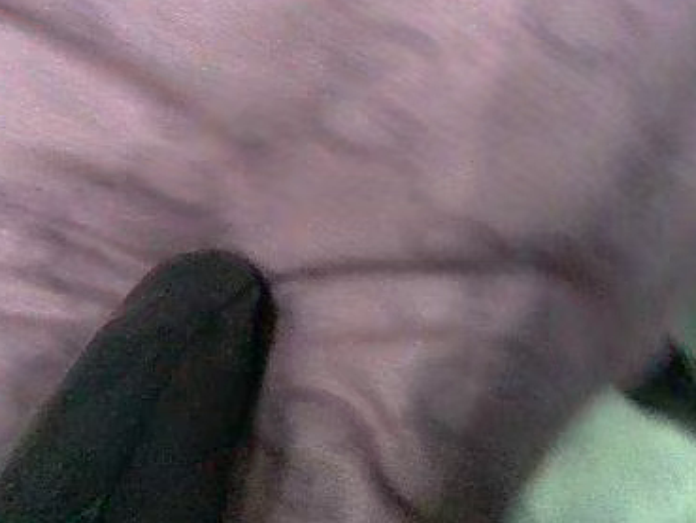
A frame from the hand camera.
Query: Checking: how far is point (x=263, y=274) from point (x=540, y=354)? Measure in mm. Return JSON.
Result: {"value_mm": 39}
Query: depth from camera for point (x=474, y=310)
Measure in mm. Return JSON.
Result: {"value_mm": 101}
Query: What depth would a depth sensor at the camera report for point (x=263, y=274)? Measure in mm. Return JSON.
Result: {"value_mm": 100}
Query: point (x=512, y=131) further than 200 mm from cam
Return JSON.
Result: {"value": false}
Query: Could you estimate how far point (x=381, y=359) is from the camera? Measure in mm. Return JSON.
Result: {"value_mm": 98}
Query: How far does point (x=212, y=518) lie from the point of view of this shot? Measure in mm. Return JSON.
Result: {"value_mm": 89}
Query: How far is point (x=540, y=354) from where the picture was taken? Measure in mm. Return JSON.
Result: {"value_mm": 103}
